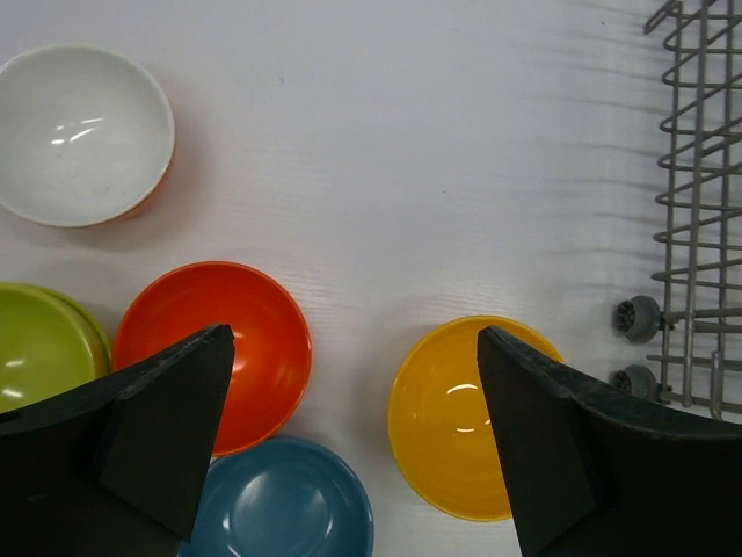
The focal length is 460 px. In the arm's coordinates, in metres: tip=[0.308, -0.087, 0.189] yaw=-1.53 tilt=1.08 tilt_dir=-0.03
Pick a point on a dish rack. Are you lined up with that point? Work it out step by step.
Dish rack: pixel (712, 229)
Going straight down, the gripper lands at: (336, 353)
Offset right in the image: about 0.288 m
Offset up in the image: about 0.091 m
Image right, in the arm's axes = (cos(yaw), sin(yaw)) = (cos(-1.53), sin(-1.53)) = (0.041, -0.999)
Image up, in the arm's axes = (-sin(yaw), cos(yaw)) = (0.999, 0.041)
Move = offset right * image right + offset up * image up = 0.288 * (0.041, -0.999) + 0.091 * (0.999, 0.041) = (0.103, -0.284) m
New position = tip + move = (0.308, -0.087) + (0.103, -0.284) = (0.411, -0.371) m
Distance to move = sqrt(0.103^2 + (-0.284)^2) = 0.302 m
Lined up (within 0.02 m)? 0.302 >= 0.02, so no
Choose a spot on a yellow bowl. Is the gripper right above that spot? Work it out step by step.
Yellow bowl: pixel (442, 440)
Going straight down, the gripper lands at: (336, 353)
Offset right in the image: about 0.069 m
Offset up in the image: about -0.059 m
Image right, in the arm's axes = (cos(yaw), sin(yaw)) = (cos(-1.53), sin(-1.53)) = (0.041, -0.999)
Image up, in the arm's axes = (-sin(yaw), cos(yaw)) = (0.999, 0.041)
Move = offset right * image right + offset up * image up = 0.069 * (0.041, -0.999) + (-0.059) * (0.999, 0.041) = (-0.056, -0.071) m
New position = tip + move = (0.308, -0.087) + (-0.056, -0.071) = (0.252, -0.158) m
Distance to move = sqrt((-0.056)^2 + (-0.071)^2) = 0.090 m
Lined up (within 0.02 m)? 0.090 >= 0.02, so no
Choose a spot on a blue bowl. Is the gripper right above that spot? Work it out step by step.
Blue bowl: pixel (284, 498)
Going straight down, the gripper lands at: (336, 353)
Offset right in the image: about -0.035 m
Offset up in the image: about -0.095 m
Image right, in the arm's axes = (cos(yaw), sin(yaw)) = (cos(-1.53), sin(-1.53)) = (0.041, -0.999)
Image up, in the arm's axes = (-sin(yaw), cos(yaw)) = (0.999, 0.041)
Move = offset right * image right + offset up * image up = -0.035 * (0.041, -0.999) + (-0.095) * (0.999, 0.041) = (-0.096, 0.031) m
New position = tip + move = (0.308, -0.087) + (-0.096, 0.031) = (0.212, -0.056) m
Distance to move = sqrt((-0.096)^2 + 0.031^2) = 0.101 m
Lined up (within 0.02 m)? 0.101 >= 0.02, so no
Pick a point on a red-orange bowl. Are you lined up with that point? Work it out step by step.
Red-orange bowl: pixel (199, 295)
Going straight down, the gripper lands at: (336, 353)
Offset right in the image: about -0.087 m
Offset up in the image: about 0.035 m
Image right, in the arm's axes = (cos(yaw), sin(yaw)) = (cos(-1.53), sin(-1.53)) = (0.041, -0.999)
Image up, in the arm's axes = (-sin(yaw), cos(yaw)) = (0.999, 0.041)
Move = offset right * image right + offset up * image up = -0.087 * (0.041, -0.999) + 0.035 * (0.999, 0.041) = (0.031, 0.088) m
New position = tip + move = (0.308, -0.087) + (0.031, 0.088) = (0.339, 0.001) m
Distance to move = sqrt(0.031^2 + 0.088^2) = 0.093 m
Lined up (within 0.02 m)? 0.093 >= 0.02, so no
